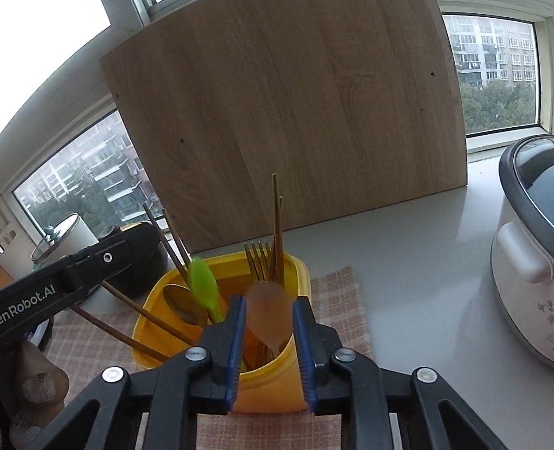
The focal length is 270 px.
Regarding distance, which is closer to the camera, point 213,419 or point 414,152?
point 213,419

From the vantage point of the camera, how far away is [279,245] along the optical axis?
0.704ft

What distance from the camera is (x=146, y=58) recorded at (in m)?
0.332

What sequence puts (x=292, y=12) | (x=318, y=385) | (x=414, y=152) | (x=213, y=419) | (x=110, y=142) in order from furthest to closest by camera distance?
(x=110, y=142) > (x=414, y=152) > (x=292, y=12) > (x=213, y=419) > (x=318, y=385)

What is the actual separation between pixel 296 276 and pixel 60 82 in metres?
0.576

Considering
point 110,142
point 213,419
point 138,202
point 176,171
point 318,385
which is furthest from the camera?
point 138,202

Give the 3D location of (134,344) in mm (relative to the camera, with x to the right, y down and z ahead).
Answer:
(-113, 95, 180)

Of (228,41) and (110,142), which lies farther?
(110,142)

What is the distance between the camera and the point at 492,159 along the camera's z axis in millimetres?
447

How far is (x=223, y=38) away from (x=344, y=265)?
372 mm

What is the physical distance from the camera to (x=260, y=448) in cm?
20.7

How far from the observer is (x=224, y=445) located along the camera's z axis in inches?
8.51

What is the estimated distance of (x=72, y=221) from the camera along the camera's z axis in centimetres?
49.7

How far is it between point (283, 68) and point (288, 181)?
178 mm

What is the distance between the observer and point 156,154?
0.416m

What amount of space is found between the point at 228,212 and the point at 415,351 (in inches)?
14.13

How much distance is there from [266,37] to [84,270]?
0.370 metres

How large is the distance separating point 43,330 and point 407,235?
77.2cm

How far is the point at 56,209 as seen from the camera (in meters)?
0.618

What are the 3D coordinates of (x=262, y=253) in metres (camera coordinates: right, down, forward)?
(-0.012, 0.024, 0.228)

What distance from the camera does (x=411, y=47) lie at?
310mm

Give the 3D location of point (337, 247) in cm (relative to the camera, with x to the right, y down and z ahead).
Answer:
(9.2, 3.4, 40.9)

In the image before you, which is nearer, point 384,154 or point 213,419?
point 213,419
